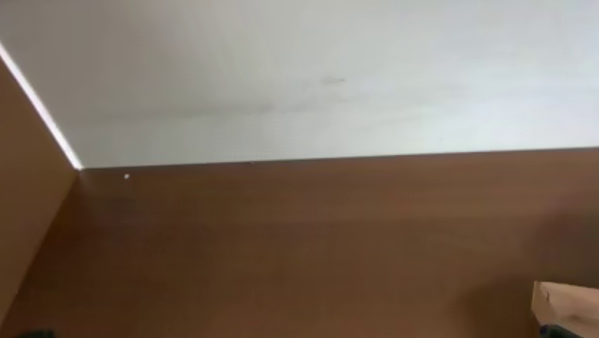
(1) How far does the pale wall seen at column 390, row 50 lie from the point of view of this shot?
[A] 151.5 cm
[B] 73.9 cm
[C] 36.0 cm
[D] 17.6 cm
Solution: B
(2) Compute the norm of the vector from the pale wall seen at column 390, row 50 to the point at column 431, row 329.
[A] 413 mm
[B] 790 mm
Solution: A
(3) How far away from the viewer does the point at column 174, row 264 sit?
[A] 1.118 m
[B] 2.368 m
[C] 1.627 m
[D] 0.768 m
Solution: D
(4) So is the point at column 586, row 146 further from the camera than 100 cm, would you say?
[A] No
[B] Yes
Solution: A
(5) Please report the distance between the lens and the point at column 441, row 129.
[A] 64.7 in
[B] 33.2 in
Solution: B
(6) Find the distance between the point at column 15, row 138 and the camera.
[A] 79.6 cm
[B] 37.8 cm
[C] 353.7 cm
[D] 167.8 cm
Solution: A
